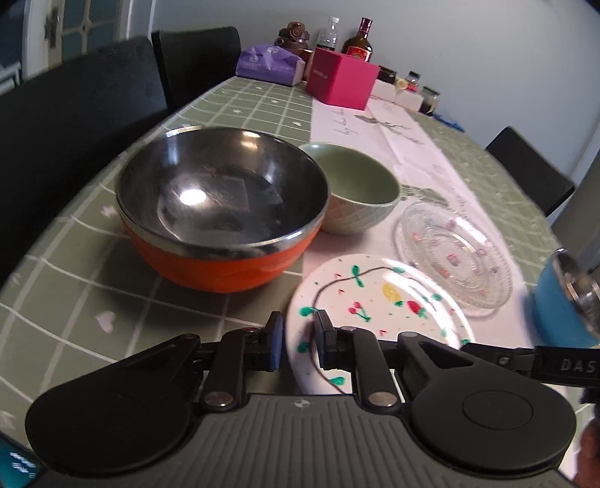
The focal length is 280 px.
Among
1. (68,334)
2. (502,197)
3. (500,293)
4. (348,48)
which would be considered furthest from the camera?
(348,48)

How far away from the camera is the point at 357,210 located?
0.654ft

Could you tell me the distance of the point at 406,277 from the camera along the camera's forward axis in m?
0.22

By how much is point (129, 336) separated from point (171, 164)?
0.383 ft

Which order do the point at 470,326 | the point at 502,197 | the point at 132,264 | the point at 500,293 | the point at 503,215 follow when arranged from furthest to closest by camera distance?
the point at 502,197 > the point at 503,215 > the point at 500,293 > the point at 470,326 > the point at 132,264

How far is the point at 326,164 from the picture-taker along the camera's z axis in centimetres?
26.1

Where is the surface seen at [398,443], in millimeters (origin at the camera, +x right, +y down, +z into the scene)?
(20, 39, 44)

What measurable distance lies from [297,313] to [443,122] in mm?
975

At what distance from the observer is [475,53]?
0.68 m

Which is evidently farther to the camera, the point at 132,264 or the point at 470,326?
the point at 470,326

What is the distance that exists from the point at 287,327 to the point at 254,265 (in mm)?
51

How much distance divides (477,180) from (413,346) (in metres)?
0.55

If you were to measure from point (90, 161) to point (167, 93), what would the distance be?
0.23 m

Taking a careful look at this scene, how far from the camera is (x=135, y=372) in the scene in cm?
6.3

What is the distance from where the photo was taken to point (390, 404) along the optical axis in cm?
5.7

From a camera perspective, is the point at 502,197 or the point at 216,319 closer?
the point at 216,319

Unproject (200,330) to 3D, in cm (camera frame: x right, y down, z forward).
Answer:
(-6.1, 4.8, 15.7)

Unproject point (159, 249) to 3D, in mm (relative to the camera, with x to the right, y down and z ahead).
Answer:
(-63, -1, 114)

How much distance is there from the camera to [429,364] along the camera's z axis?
7.3 cm

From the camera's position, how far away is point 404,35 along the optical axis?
696mm

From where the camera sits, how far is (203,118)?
14.25 inches

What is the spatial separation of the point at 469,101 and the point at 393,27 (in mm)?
407

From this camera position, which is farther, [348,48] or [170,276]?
[348,48]
